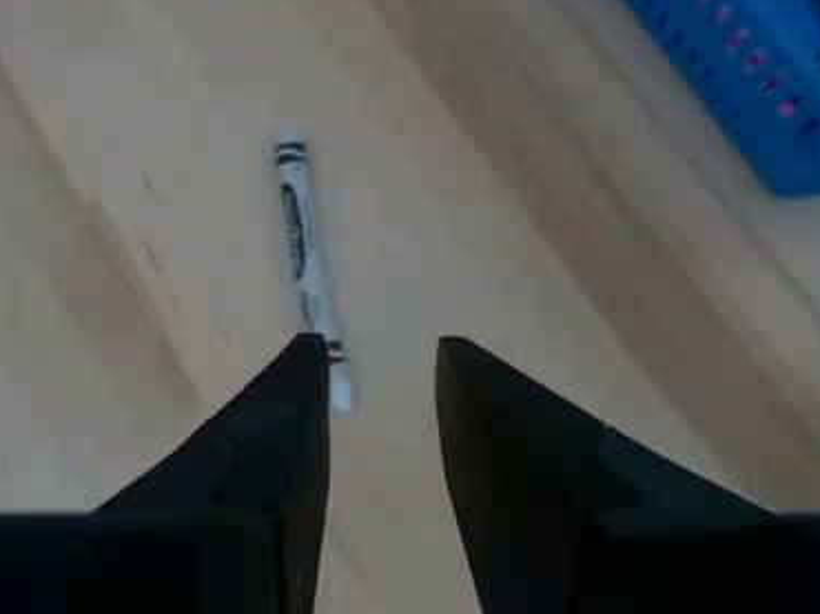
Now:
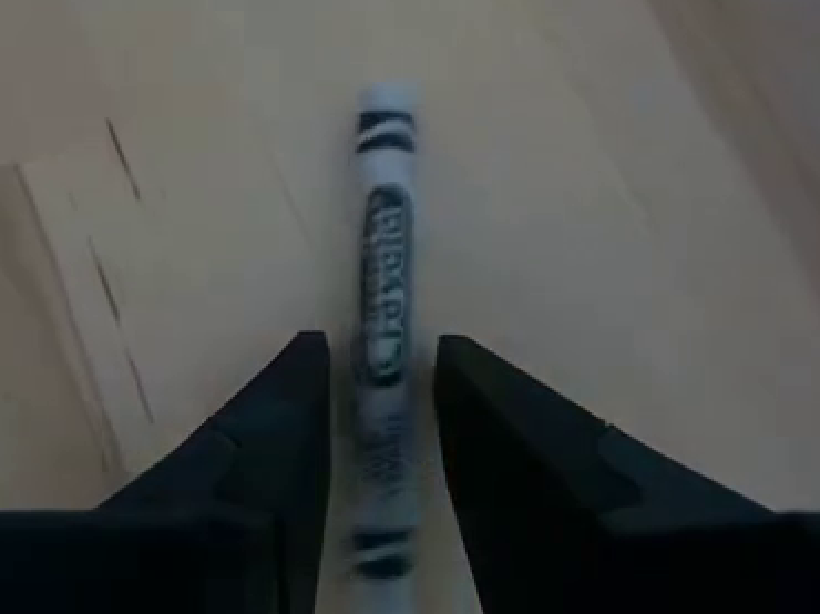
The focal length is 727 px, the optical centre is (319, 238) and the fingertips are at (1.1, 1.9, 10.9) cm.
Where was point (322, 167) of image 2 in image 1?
[256, 177]
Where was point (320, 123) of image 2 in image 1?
[252, 155]
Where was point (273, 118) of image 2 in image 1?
[228, 155]
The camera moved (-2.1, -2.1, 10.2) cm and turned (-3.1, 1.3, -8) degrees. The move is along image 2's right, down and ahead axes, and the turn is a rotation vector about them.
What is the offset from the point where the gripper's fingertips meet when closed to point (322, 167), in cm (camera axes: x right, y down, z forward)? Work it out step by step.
Same point in image 1: (256, 177)
Lens distortion: small
Corrected for the turn = (256, 177) rotated by (3.1, -1.3, 8) degrees = (251, 128)
Parallax in x = 251 - 322 = -71 px
Pixels from centre = 251 - 319 = -68 px
Depth = (focal length * move right - pixels from centre * move ahead) / parallax = (727 * (-2.1) - (-68) * 10.2) / (-71) = (-1526.7 - (-693.6)) / (-71) = -833.1 / (-71) = 11.7 cm
Right of the camera = (x - centre x) * depth / focal length = (322 - 319) * 11.7 / 727 = 0.0 cm
Down from the camera = (y - centre y) * depth / focal length = (167 - 238) * 11.7 / 727 = -1.1 cm
From the fingertips = (right, down, depth) - fingertips = (0.0, -1.1, 11.7) - (1.1, 1.9, 10.9) = (-1.1, -3.0, 0.8) cm
Would closing now pinch that exact spot? no
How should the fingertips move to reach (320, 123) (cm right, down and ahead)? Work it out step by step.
Same point in image 1: (252, 155)
Lens distortion: small
Corrected for the turn = (252, 155) rotated by (3.1, -1.3, 8) degrees = (250, 105)
Parallax in x = 250 - 320 = -70 px
Pixels from centre = 250 - 319 = -69 px
Depth = (focal length * move right - pixels from centre * move ahead) / parallax = (727 * (-2.1) - (-69) * 10.2) / (-70) = (-1526.7 - (-703.8)) / (-70) = -822.9 / (-70) = 11.8 cm
Right of the camera = (x - centre x) * depth / focal length = (320 - 319) * 11.8 / 727 = 0.0 cm
Down from the camera = (y - centre y) * depth / focal length = (123 - 238) * 11.8 / 727 = -1.9 cm
From the fingertips = (right, down, depth) - fingertips = (0.0, -1.9, 11.8) - (1.1, 1.9, 10.9) = (-1.1, -3.8, 0.9) cm
Would closing now pinch that exact spot? no
